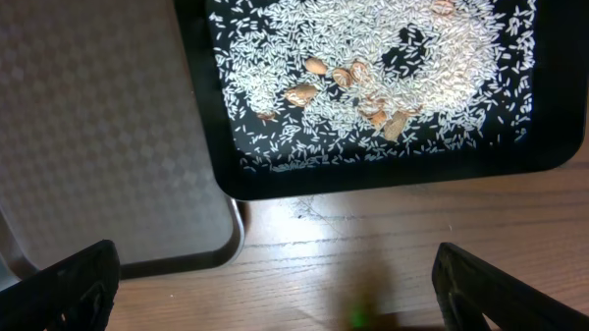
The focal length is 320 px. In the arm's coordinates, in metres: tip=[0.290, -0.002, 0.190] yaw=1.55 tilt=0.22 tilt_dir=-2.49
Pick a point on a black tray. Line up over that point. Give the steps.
Black tray: pixel (551, 143)
Going straight down, the gripper lands at: (303, 135)
Offset right in the picture ≈ 0.194 m
Offset up in the picture ≈ 0.001 m
Picture right, in the arm's axes = (cos(yaw), sin(yaw)) = (cos(1.55), sin(1.55)) = (0.021, 1.000)
Picture up, in the arm's axes = (-sin(yaw), cos(yaw)) = (-1.000, 0.021)
Move = offset right × picture right + offset up × picture up = 0.194 × (0.021, 1.000) + 0.001 × (-1.000, 0.021) = (0.003, 0.194) m
Goal = tip + move = (0.290, -0.002) + (0.003, 0.194) = (0.293, 0.192) m
Length of the move = √(0.003² + 0.194²) = 0.194 m
Lined up already (within 0.02 m)? 0.194 ≥ 0.02, so no
